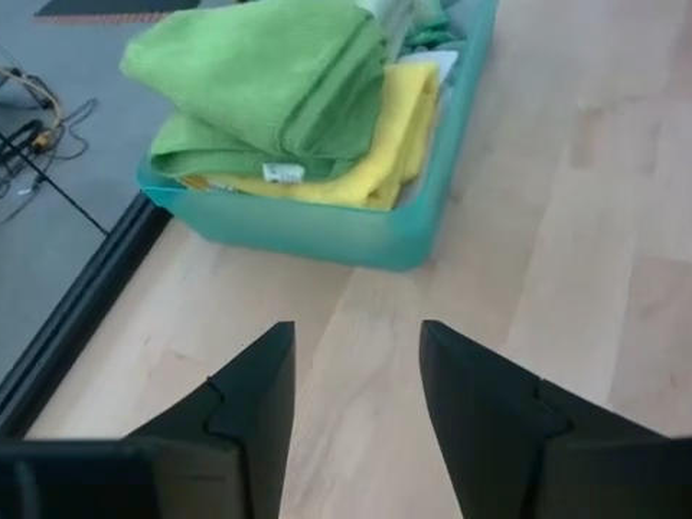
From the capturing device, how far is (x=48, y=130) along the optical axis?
2.167m

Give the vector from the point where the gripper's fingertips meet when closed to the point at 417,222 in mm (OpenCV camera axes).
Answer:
(34, -39, 137)

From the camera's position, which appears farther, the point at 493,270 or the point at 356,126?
the point at 493,270

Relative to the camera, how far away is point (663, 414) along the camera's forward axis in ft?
0.674

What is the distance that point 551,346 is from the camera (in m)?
0.232

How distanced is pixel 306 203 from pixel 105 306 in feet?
0.578

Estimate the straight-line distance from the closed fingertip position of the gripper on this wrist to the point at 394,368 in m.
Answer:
0.142

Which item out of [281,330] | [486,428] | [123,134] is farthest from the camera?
[123,134]

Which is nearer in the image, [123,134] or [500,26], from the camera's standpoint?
[500,26]

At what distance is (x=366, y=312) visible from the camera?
0.878 feet

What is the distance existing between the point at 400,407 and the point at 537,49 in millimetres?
272

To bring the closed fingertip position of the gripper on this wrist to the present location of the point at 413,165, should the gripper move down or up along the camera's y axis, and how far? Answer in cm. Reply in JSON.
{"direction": "up", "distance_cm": 6.9}

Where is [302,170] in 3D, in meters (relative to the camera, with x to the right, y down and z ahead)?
(-0.022, -0.044, 0.234)

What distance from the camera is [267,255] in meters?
0.308

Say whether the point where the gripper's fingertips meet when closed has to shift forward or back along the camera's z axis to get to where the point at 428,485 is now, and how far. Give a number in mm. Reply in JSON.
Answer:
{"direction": "forward", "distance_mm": 103}

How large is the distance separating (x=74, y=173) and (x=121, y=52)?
0.853 metres

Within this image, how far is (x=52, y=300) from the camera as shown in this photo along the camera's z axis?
1582 mm

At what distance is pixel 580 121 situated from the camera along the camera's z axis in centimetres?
29.9

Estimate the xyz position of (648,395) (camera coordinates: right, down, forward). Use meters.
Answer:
(0.132, 0.060, 0.211)

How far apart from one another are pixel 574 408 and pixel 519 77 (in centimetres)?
31.7

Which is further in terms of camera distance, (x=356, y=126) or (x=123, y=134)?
(x=123, y=134)

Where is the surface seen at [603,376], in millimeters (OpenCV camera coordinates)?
(117, 54, 219)

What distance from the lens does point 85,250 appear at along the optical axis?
1.678 metres

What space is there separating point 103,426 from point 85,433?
12 mm

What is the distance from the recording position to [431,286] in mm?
266

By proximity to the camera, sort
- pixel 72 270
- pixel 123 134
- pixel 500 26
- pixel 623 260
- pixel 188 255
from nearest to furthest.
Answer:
pixel 623 260 → pixel 188 255 → pixel 500 26 → pixel 72 270 → pixel 123 134

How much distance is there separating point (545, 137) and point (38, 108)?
2741 millimetres
